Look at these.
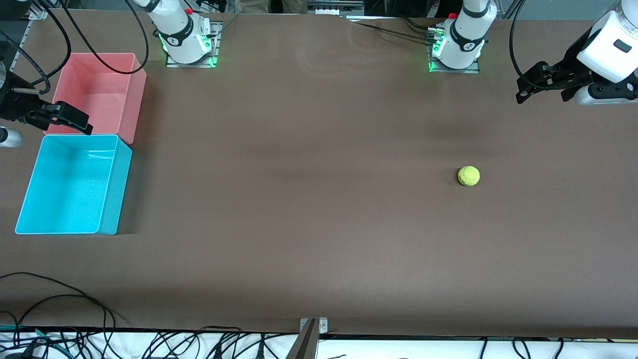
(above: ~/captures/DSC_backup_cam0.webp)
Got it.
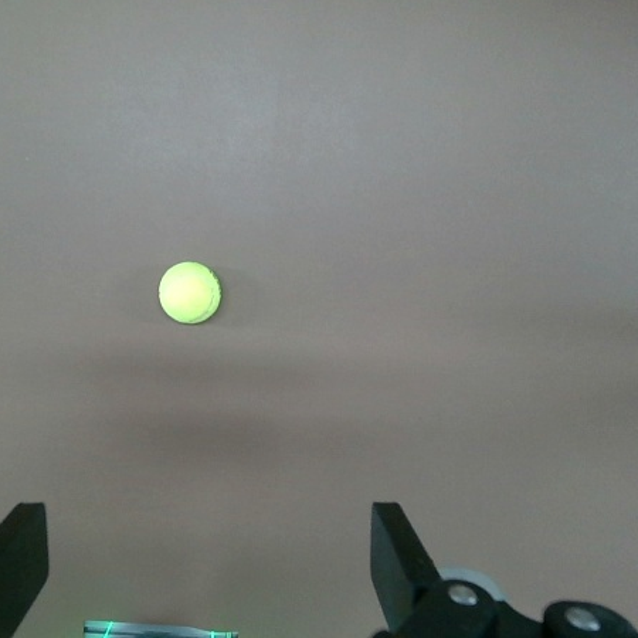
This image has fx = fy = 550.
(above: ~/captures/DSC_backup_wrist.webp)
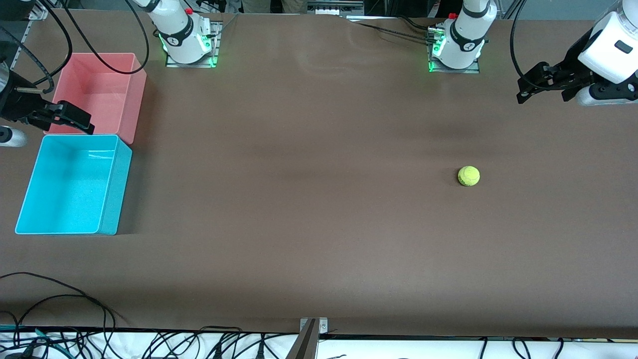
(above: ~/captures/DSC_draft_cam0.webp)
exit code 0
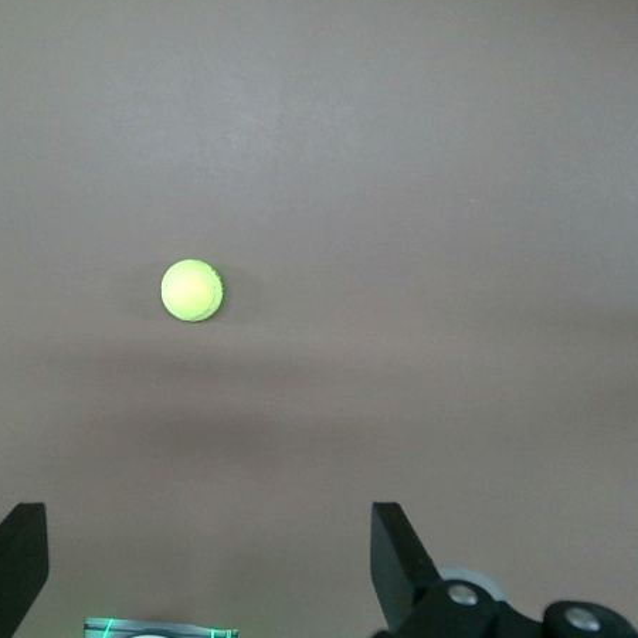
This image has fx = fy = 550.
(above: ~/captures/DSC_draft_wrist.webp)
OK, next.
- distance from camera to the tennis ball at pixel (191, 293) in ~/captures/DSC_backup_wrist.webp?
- The tennis ball at pixel (191, 293) in ~/captures/DSC_backup_wrist.webp sits about 56.7 cm away.
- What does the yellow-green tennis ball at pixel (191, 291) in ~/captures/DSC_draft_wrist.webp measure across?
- About 6.7 cm, judging by the image.
